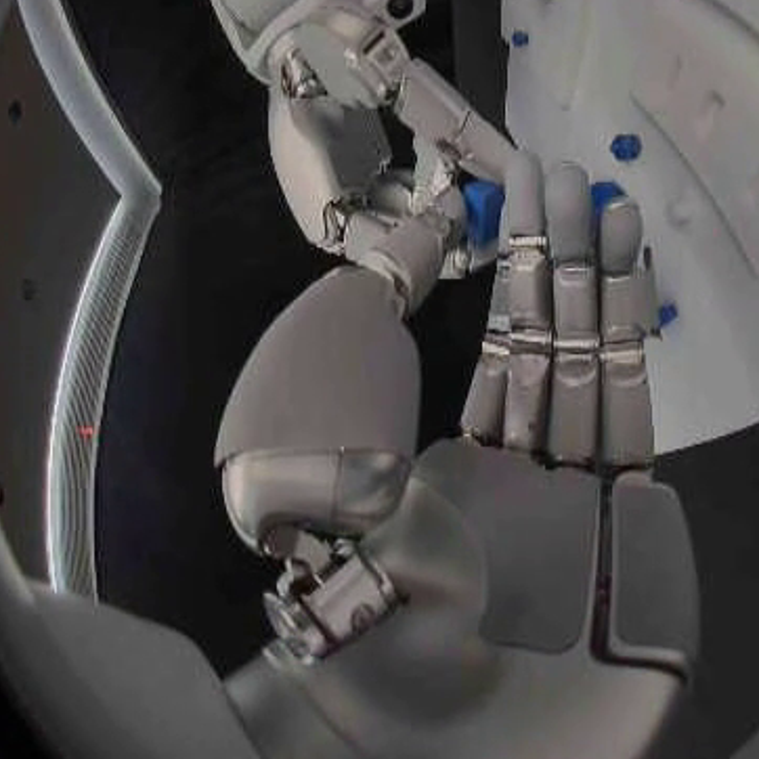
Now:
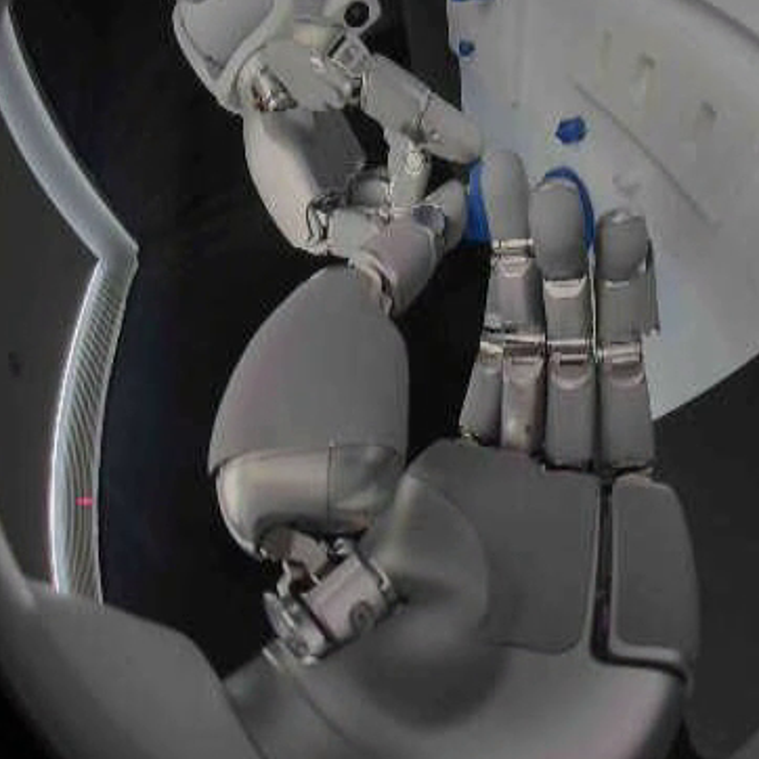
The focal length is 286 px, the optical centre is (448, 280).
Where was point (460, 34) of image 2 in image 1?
[514, 23]
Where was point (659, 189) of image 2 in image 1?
[709, 229]
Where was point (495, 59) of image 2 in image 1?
[550, 57]
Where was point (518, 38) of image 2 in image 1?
[579, 41]
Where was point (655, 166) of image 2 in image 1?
[708, 205]
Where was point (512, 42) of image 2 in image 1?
[572, 44]
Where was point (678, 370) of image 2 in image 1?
[700, 409]
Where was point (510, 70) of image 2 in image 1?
[566, 71]
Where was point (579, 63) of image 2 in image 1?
[643, 82]
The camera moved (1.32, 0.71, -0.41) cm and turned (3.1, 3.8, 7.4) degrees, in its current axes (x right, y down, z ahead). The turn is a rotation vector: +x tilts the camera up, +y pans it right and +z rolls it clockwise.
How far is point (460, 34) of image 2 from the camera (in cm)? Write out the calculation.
In image 1: (514, 23)
Lens distortion: too large to triangulate
Estimated depth: about 27.7 cm
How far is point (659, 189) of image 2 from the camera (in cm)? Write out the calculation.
In image 1: (709, 229)
Lens distortion: too large to triangulate
Estimated depth: about 13.2 cm
